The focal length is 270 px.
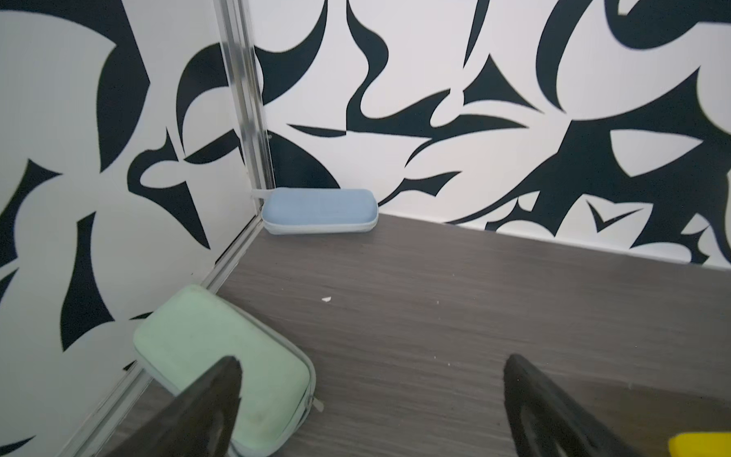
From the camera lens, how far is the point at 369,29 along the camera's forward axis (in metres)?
0.388

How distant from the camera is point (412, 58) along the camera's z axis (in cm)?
39.8

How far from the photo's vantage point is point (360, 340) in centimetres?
31.4

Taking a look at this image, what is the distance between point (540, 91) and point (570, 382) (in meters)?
0.353

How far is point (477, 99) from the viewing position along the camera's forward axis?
1.355 ft

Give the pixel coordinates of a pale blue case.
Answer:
(320, 209)

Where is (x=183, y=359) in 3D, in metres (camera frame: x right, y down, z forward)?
(-0.159, 0.107, 0.240)

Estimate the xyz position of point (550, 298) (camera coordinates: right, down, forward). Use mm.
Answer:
(256, 91, 386)

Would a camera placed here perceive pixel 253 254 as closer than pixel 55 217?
No

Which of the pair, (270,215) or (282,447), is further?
(270,215)

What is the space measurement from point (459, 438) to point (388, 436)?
63 millimetres

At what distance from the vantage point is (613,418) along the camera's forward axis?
0.272 meters

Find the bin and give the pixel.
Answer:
(709, 453)

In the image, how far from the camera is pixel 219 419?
0.085 meters

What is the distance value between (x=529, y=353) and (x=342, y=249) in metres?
0.271

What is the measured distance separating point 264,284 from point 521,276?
37.4cm

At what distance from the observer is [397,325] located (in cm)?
33.2

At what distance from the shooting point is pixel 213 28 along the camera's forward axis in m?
0.376

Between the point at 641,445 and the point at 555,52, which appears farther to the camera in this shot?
the point at 555,52

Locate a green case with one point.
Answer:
[218, 355]
